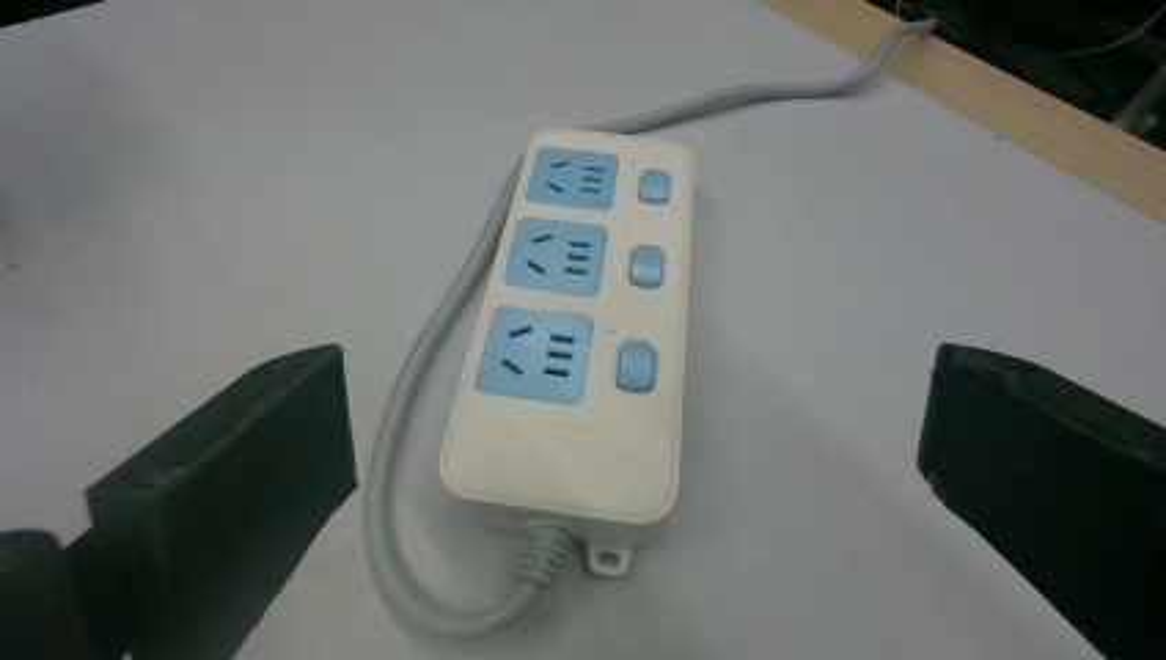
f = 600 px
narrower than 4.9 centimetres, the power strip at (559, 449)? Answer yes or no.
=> no
